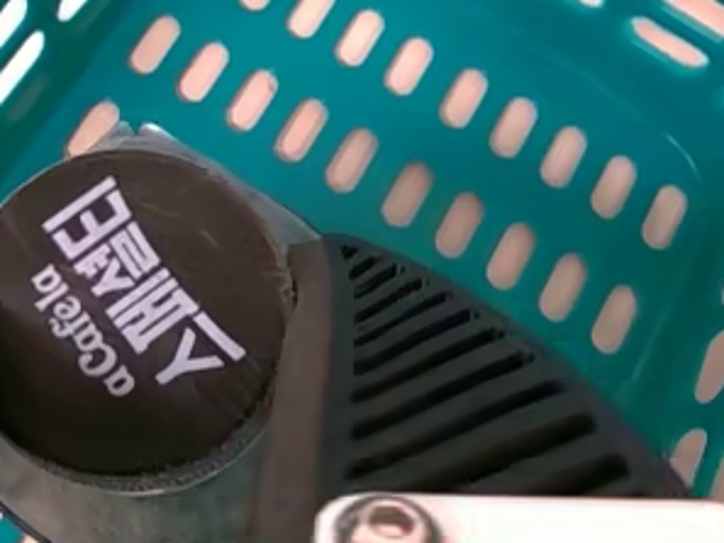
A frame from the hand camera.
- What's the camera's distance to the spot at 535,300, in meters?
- About 0.298 meters
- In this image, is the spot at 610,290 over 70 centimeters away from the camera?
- No
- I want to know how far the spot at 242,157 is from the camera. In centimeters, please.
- About 28.7 centimeters
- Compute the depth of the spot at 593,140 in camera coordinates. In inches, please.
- About 12.3 inches
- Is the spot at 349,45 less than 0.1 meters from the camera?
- No
